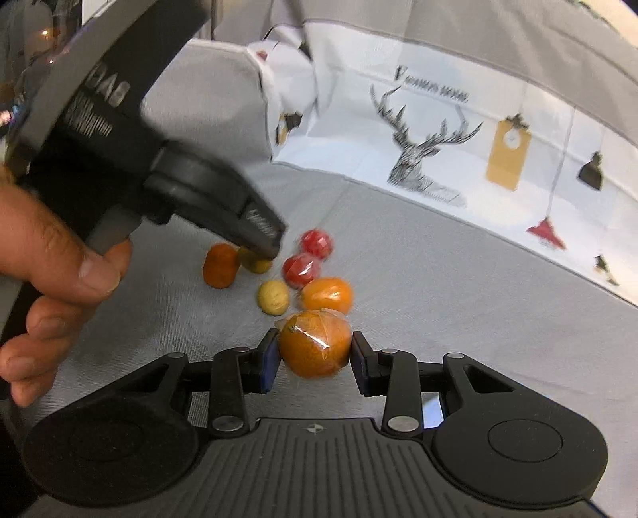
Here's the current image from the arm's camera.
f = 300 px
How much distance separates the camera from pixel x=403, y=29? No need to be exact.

about 37 cm

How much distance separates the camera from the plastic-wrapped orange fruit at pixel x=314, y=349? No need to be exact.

about 12 cm

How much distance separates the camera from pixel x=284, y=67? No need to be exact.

about 37 cm

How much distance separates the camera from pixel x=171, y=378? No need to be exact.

about 7 cm

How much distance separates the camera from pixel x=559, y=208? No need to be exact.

about 37 cm

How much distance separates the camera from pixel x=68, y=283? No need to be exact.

about 7 cm

